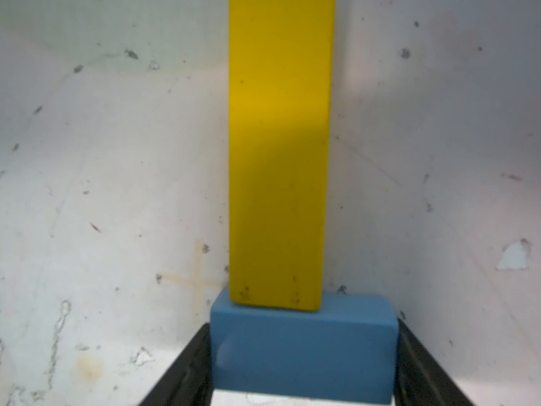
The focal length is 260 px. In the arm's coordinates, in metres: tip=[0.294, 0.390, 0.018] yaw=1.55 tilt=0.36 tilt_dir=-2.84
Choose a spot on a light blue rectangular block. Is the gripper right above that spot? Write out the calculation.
Light blue rectangular block: at (301, 359)
Where the gripper would land: (293, 328)
Gap right in the image ≈ 0.004 m
Gap up in the image ≈ 0.000 m
Image right, in the arm's axes = (cos(yaw), sin(yaw)) = (cos(1.55), sin(1.55)) = (0.021, 1.000)
Image up, in the arm's axes = (-sin(yaw), cos(yaw)) = (-1.000, 0.021)
Move = gap right × image right + gap up × image up = 0.004 × (0.021, 1.000) + 0.000 × (-1.000, 0.021) = (0.000, 0.004) m
New position = tip + move = (0.294, 0.390) + (0.000, 0.004) = (0.294, 0.394) m
Distance to move = √(0.000² + 0.004²) = 0.004 m
Lined up (within 0.02 m)? 0.004 < 0.02, so yes
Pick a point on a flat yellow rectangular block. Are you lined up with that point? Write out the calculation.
Flat yellow rectangular block: at (281, 142)
Where the gripper would land: (293, 328)
Gap right in the image ≈ -0.002 m
Gap up in the image ≈ 0.062 m
Image right, in the arm's axes = (cos(yaw), sin(yaw)) = (cos(1.55), sin(1.55)) = (0.021, 1.000)
Image up, in the arm's axes = (-sin(yaw), cos(yaw)) = (-1.000, 0.021)
Move = gap right × image right + gap up × image up = -0.002 × (0.021, 1.000) + 0.062 × (-1.000, 0.021) = (-0.062, -0.001) m
New position = tip + move = (0.294, 0.390) + (-0.062, -0.001) = (0.232, 0.389) m
Distance to move = √((-0.062)² + (-0.001)²) = 0.062 m
Lined up (within 0.02 m)? 0.062 ≥ 0.02, so no
